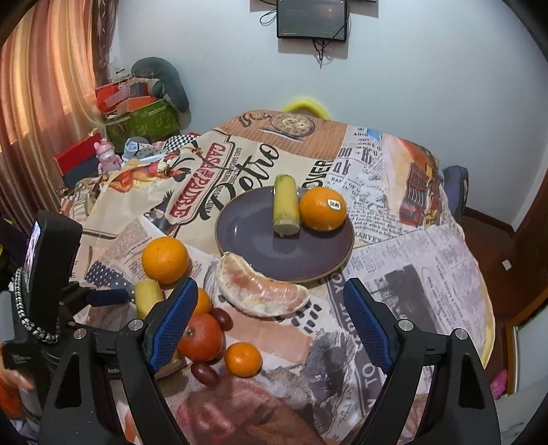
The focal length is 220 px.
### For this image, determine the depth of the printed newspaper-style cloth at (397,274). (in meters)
The printed newspaper-style cloth at (397,274) is at a depth of 0.257 m.

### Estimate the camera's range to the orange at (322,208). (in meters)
In camera coordinates, the orange at (322,208) has a depth of 0.279 m.

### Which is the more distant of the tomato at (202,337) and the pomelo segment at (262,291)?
Seen from the camera, of the tomato at (202,337) and the pomelo segment at (262,291) the further one is the pomelo segment.

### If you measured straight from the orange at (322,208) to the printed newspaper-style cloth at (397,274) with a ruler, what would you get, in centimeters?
In the real scene, the orange at (322,208) and the printed newspaper-style cloth at (397,274) are separated by 14.1 cm, point to point.

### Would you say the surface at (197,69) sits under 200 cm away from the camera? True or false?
True

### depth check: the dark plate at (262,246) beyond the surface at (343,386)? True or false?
True

